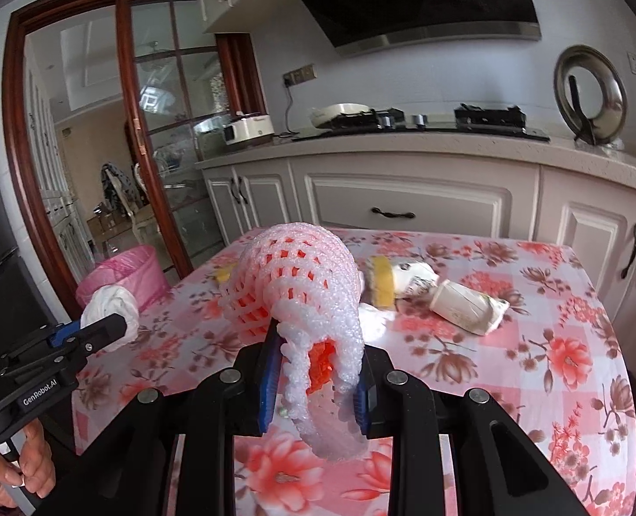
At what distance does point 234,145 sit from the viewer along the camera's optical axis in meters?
1.357

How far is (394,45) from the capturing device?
83.0 centimetres

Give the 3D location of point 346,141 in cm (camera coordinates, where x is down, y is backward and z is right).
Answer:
(-29.6, -64.5, 7.4)

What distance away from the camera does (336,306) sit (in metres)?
0.092

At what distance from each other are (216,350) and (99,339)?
222mm

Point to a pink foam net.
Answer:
(300, 286)

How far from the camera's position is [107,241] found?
11.611 feet

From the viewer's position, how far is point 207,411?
6.0 centimetres

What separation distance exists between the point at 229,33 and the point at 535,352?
80.97 inches

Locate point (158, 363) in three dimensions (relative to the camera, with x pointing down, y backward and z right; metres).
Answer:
(0.155, -0.328, -0.234)

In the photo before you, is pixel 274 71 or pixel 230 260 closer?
pixel 230 260

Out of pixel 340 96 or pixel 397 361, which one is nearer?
pixel 397 361

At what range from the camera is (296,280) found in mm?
97

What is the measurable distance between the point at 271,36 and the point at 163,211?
1.253m

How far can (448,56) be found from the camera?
0.764m

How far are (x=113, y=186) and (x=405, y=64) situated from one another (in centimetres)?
261.4

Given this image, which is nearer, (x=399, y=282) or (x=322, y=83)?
(x=399, y=282)

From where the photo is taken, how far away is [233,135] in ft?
4.258
